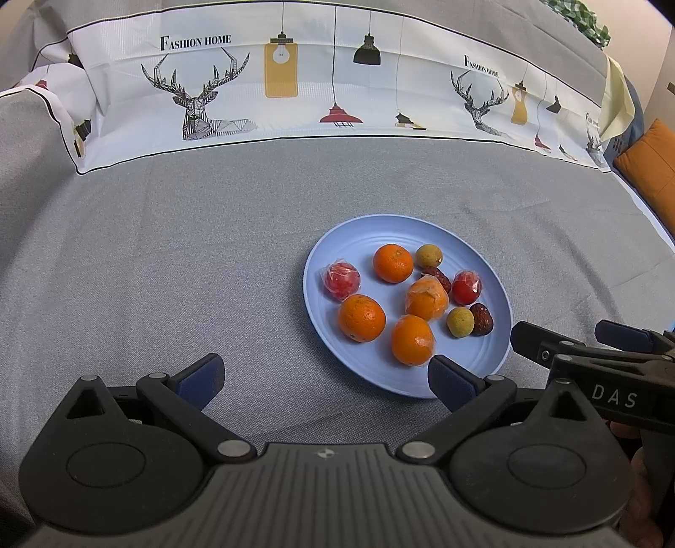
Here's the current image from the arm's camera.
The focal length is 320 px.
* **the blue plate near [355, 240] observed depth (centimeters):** 31.4
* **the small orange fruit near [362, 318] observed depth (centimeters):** 23.4
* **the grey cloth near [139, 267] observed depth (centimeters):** 26.8
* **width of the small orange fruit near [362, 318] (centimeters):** 3.8
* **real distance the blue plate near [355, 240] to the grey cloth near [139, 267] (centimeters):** 21.8
